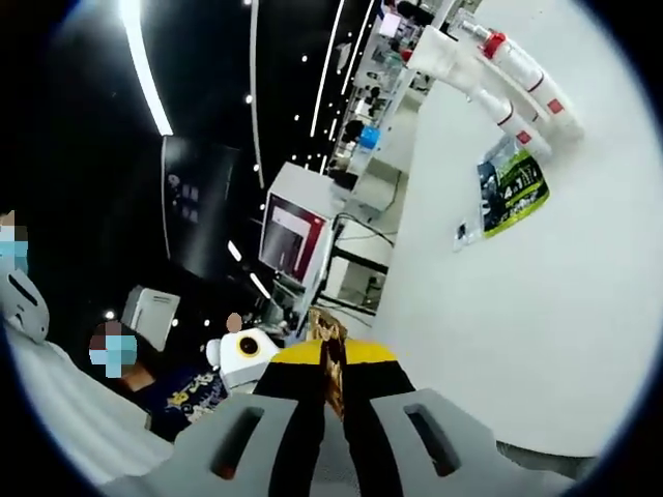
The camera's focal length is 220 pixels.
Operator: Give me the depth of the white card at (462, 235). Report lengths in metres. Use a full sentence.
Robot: Seen from the camera, the white card at (462, 235) lies at a depth of 0.30 m.
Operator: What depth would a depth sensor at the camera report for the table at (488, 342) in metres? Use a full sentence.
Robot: Relative to the camera, the table at (488, 342) sits at a depth of 0.17 m.
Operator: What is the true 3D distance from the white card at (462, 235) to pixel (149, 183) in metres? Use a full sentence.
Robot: Measured point to point, the white card at (462, 235) and pixel (149, 183) are 2.74 m apart.
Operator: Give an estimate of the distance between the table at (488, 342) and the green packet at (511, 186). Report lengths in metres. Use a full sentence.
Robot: As the crow flies, the table at (488, 342) to the green packet at (511, 186) is 0.19 m.
